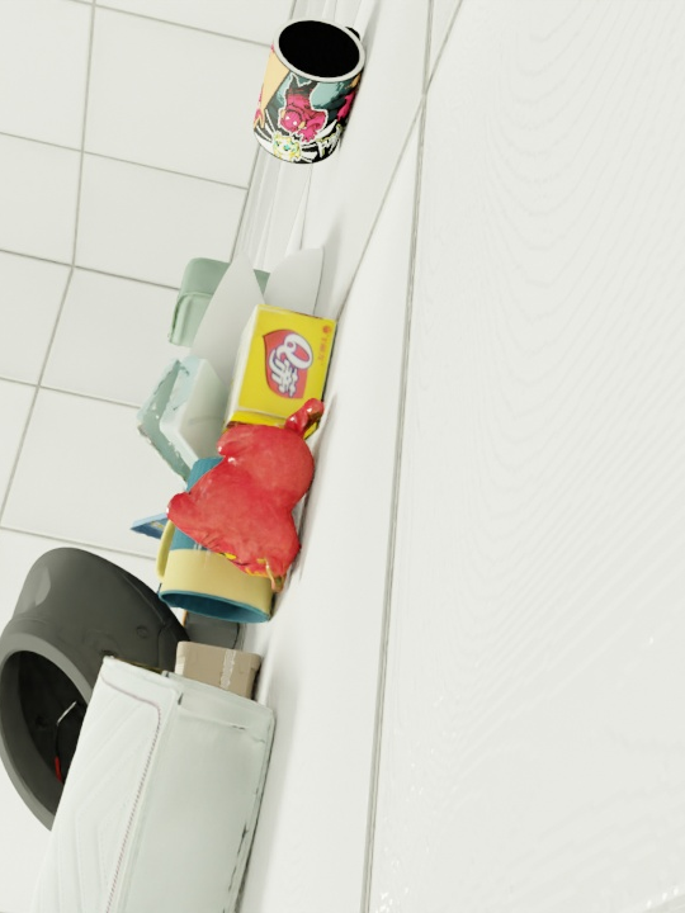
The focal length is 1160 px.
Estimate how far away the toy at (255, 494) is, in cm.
78.4
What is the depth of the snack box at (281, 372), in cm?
86.1
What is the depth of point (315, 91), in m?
1.015
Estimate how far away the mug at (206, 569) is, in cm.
87.6
